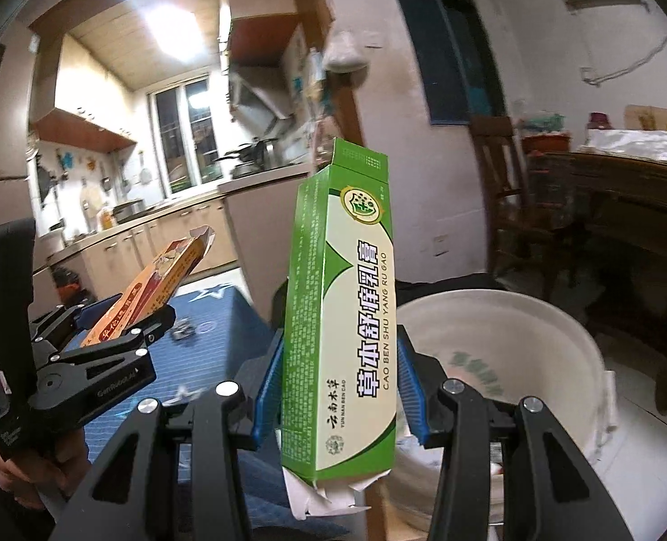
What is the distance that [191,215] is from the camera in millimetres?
2455

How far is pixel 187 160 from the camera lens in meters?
2.727

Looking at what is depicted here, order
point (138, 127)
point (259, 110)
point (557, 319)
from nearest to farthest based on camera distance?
1. point (557, 319)
2. point (259, 110)
3. point (138, 127)

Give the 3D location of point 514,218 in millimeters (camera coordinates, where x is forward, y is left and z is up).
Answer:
(1187, -930, 267)

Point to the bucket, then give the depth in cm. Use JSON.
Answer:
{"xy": [542, 332], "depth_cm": 24.5}

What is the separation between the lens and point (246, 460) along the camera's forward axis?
25.7 cm

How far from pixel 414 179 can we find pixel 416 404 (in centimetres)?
116.2

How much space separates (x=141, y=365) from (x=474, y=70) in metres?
2.054

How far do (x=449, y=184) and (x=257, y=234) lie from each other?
3.059ft

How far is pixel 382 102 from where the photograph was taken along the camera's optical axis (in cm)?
96.0

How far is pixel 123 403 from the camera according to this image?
296 millimetres

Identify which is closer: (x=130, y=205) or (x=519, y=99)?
(x=519, y=99)

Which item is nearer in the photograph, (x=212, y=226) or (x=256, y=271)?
(x=256, y=271)

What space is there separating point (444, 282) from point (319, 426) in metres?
1.214

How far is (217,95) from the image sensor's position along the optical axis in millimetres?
2529

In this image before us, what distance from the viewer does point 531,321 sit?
0.261 meters

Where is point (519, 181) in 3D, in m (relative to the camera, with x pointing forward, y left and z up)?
(1.245, -1.049, 0.505)

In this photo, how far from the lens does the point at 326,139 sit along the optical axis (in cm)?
101.8
